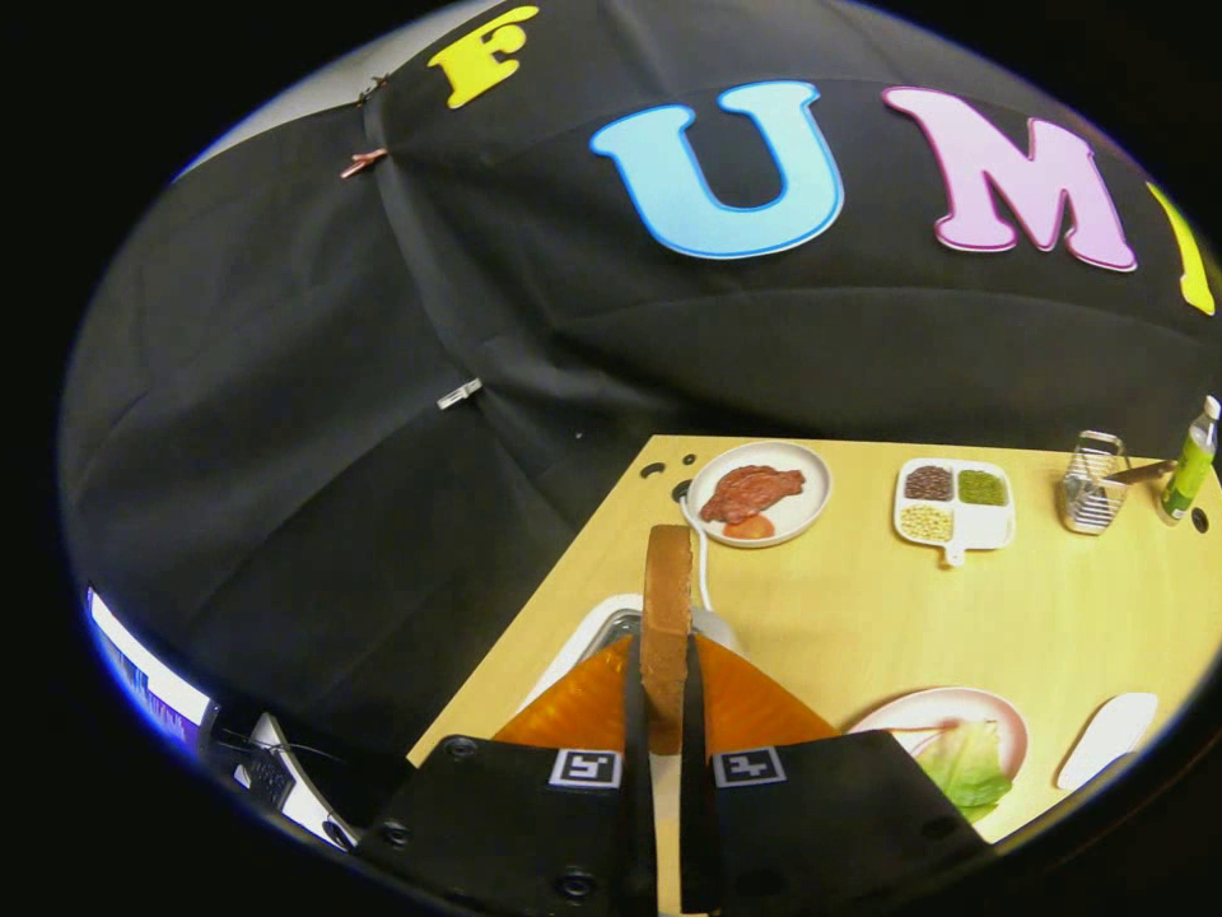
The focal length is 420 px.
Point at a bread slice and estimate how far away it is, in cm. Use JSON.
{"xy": [666, 594], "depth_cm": 12.7}
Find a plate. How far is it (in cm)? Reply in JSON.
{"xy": [796, 511], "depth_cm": 55.2}
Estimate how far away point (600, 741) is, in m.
0.076
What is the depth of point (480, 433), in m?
0.863
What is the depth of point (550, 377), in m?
0.842
